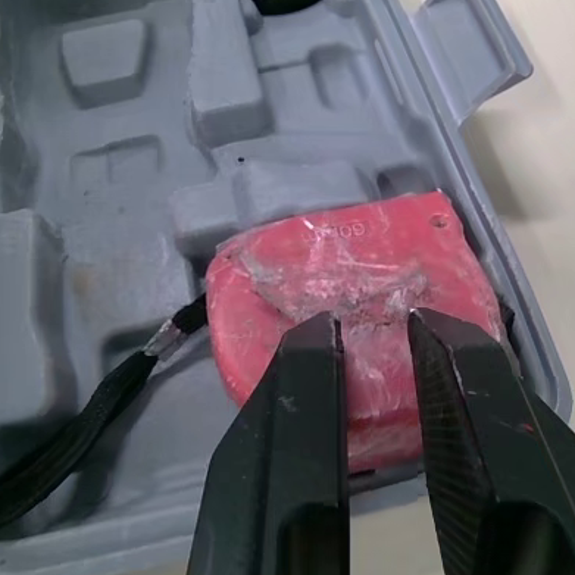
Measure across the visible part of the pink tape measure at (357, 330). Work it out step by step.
Real size ≈ 5.4 cm
Opposite edges: (329, 211), (389, 466)
Size in pixels = √((389 − 329)² + (466 − 211)²) = 262 px
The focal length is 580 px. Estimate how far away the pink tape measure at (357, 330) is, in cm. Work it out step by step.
Depth = focal length × real size / size in pixels = 580 × 5.4 / 262 = 12.0 cm
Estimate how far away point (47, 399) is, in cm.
11.8
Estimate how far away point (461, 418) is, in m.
0.067
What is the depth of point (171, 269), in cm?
13.8
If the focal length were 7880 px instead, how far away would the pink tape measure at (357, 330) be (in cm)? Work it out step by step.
Depth = focal length × real size / size in pixels = 7880 × 5.4 / 262 = 162.4 cm
